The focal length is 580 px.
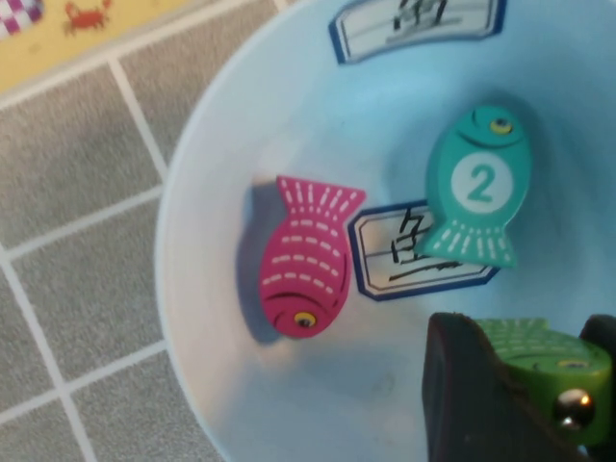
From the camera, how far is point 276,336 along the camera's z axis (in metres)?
0.15

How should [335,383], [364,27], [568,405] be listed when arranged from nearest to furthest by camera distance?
[568,405] → [364,27] → [335,383]

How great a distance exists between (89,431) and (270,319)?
2.32 inches

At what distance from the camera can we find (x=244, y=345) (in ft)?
0.47

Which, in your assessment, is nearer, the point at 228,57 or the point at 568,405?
the point at 568,405

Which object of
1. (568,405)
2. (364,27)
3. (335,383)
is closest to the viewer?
(568,405)

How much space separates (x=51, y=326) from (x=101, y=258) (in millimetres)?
22

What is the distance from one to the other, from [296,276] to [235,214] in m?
0.02

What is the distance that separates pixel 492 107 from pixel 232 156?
66 mm

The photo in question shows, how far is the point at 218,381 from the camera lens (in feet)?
0.39

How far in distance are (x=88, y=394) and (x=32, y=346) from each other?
19 mm

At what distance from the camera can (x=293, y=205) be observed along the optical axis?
143 millimetres

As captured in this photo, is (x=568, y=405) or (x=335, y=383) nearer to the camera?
(x=568, y=405)

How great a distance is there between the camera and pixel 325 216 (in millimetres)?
143

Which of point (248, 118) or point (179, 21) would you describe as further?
point (179, 21)

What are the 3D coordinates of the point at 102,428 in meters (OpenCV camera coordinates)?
(-0.054, 0.051, 0.155)

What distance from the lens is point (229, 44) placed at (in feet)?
0.53

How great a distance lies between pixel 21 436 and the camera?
154 mm

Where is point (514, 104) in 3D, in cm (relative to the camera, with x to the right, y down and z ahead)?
(5.2, -3.3, 14.9)

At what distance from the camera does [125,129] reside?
0.16m

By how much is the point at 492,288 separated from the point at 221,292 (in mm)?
71

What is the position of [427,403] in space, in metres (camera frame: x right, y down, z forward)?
(0.024, 0.034, 0.119)

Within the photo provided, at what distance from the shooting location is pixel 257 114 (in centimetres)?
13.2
